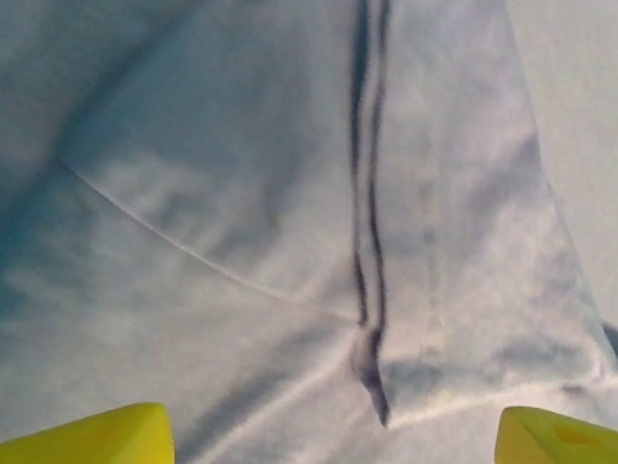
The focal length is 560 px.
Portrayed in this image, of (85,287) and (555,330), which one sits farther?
(555,330)

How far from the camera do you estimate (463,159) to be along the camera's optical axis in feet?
0.573

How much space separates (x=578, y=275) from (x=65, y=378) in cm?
18.0

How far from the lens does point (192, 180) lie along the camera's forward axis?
0.131 metres

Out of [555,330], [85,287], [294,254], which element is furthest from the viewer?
[555,330]

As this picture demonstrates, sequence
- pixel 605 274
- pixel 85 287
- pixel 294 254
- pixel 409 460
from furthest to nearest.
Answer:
pixel 605 274, pixel 409 460, pixel 294 254, pixel 85 287

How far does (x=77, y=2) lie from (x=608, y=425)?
0.252 m

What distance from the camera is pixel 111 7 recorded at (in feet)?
0.384

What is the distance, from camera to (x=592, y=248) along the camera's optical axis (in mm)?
221

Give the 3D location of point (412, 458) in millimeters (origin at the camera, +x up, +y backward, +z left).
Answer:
(-70, -172, -32)

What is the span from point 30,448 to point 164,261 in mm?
58

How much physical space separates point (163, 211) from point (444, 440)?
0.382 ft

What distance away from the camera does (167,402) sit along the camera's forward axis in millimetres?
130

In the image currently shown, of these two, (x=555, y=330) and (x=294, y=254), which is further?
(x=555, y=330)

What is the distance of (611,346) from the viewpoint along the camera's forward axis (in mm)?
234

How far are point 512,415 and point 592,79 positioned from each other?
0.169m

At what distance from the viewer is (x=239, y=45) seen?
5.23 inches

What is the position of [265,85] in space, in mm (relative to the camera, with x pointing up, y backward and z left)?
(36, -138, 11)

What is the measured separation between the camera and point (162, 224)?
5.04 inches

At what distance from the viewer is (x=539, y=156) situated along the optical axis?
19.7cm

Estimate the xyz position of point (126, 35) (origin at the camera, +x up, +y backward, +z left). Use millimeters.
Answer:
(42, -119, 39)

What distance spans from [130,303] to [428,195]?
0.295ft

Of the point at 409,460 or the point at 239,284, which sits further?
the point at 409,460
